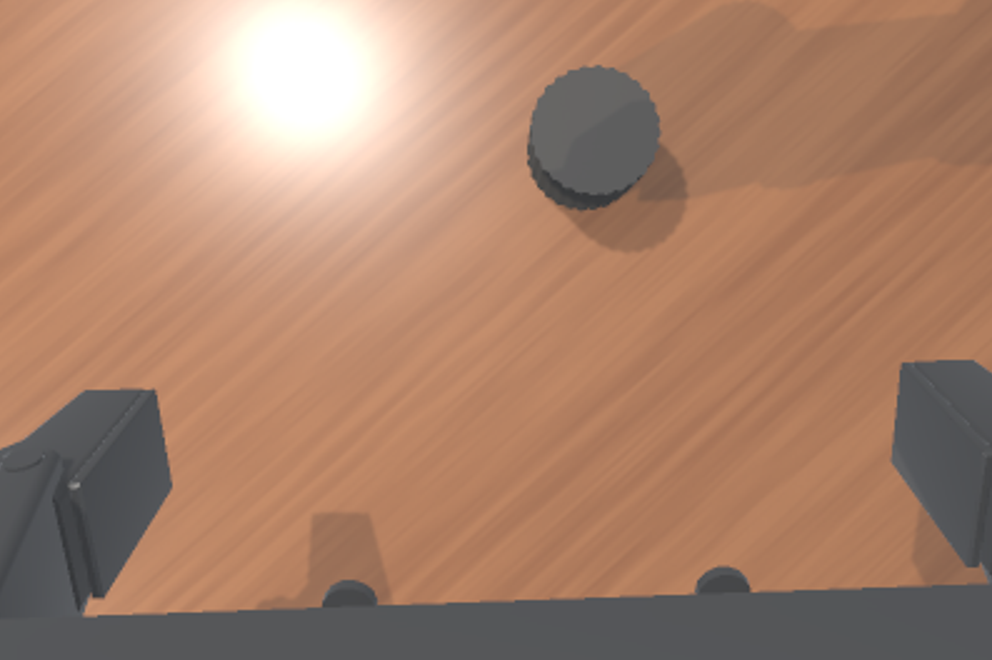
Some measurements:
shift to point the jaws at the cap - Right: 0.014 meters, then up: 0.030 meters
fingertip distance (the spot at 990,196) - 0.145 meters
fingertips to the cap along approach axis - 0.065 meters
